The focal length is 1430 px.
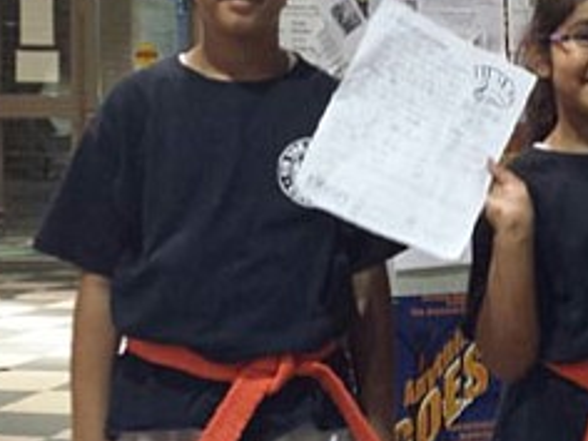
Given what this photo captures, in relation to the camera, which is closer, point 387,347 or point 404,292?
point 387,347

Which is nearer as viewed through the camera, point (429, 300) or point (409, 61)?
point (409, 61)

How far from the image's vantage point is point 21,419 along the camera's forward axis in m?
5.38

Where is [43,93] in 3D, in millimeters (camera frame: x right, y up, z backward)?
(-1783, 919, -10595)

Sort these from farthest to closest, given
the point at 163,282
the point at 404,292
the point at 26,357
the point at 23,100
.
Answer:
the point at 23,100
the point at 26,357
the point at 404,292
the point at 163,282

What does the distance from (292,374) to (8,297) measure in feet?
24.2

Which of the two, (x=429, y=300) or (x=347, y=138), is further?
(x=429, y=300)

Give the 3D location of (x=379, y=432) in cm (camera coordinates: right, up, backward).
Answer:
(10, -24, -168)

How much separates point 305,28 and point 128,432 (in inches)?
27.1

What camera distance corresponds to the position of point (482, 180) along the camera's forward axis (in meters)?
1.59

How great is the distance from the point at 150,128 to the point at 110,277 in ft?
0.55

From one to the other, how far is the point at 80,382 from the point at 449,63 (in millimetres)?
541

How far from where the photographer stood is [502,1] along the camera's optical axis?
7.08ft

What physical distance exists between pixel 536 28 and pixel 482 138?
253 mm

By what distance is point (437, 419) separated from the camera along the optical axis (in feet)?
7.26

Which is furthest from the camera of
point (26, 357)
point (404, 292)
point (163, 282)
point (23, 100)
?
point (23, 100)

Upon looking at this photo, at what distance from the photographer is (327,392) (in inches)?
62.9

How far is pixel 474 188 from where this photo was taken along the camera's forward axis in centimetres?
159

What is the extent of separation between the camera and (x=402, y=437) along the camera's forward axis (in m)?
2.18

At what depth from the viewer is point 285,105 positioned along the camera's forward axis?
1.59m

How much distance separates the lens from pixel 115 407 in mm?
1613

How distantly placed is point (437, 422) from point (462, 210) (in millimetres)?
718

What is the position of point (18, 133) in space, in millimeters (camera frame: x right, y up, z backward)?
(-2131, 689, -11558)
